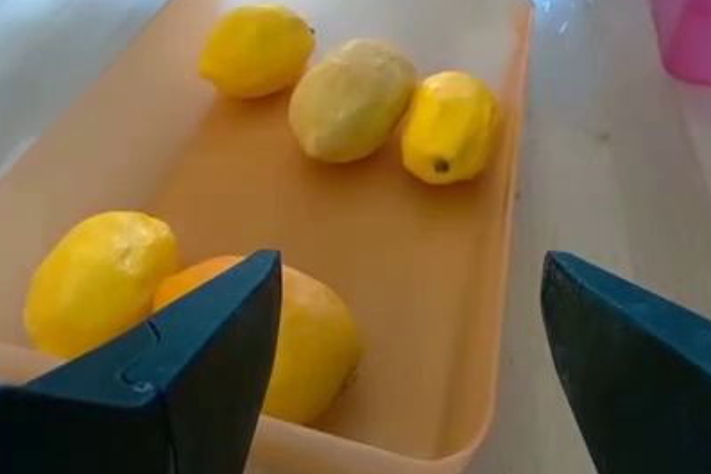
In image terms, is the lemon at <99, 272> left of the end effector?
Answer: Yes.
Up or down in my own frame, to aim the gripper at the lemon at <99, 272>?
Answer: Down.
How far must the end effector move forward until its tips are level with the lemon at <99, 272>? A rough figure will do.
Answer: 0.08 m.
